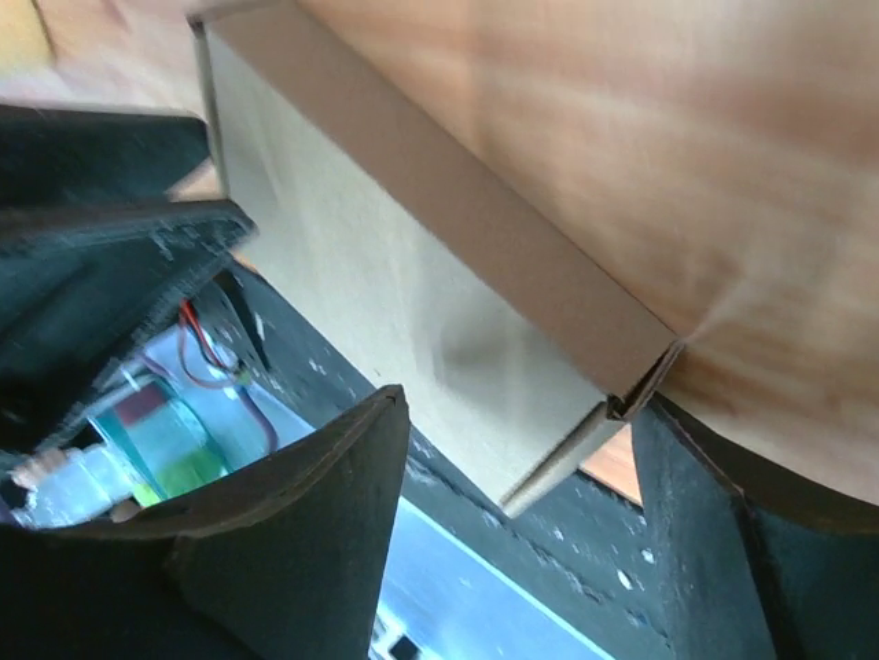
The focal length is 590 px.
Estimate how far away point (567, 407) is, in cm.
12.5
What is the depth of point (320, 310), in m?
0.177
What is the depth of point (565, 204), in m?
0.128
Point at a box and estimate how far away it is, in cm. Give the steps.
Location: (438, 281)
Endpoints: (199, 61), (606, 439)
Span in the image = sqrt((606 - 199)^2 + (439 - 61)^2) = 555 px
Actual span ≈ 13.2 cm
Depth = focal length * actual span / span in the image = 590 * 13.2 / 555 = 14.0 cm
